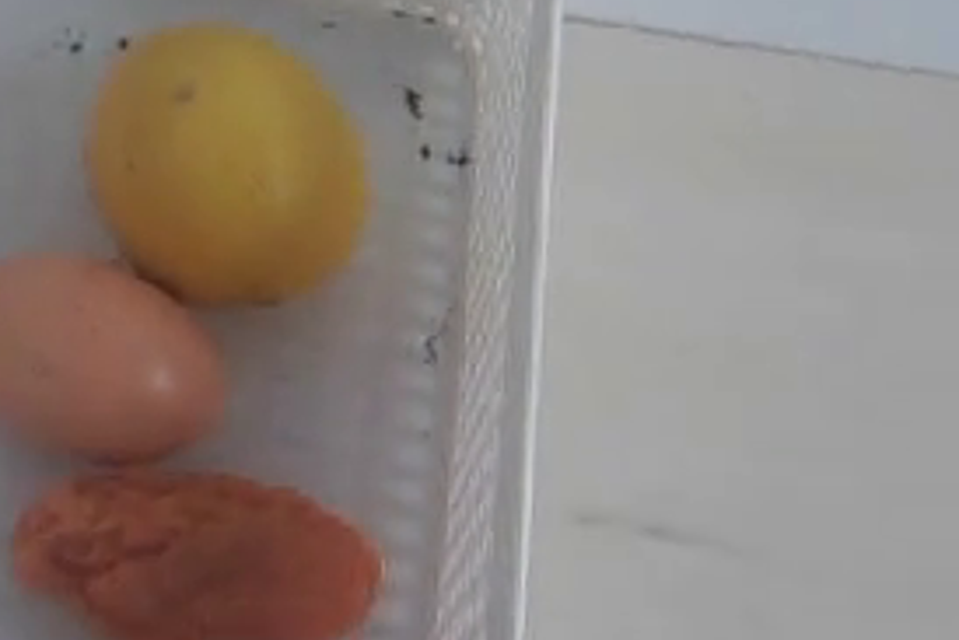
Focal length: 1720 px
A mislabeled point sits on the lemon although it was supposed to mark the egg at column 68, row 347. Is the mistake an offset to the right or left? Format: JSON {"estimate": "right"}
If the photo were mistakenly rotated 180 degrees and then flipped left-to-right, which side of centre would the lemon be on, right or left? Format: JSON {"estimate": "left"}
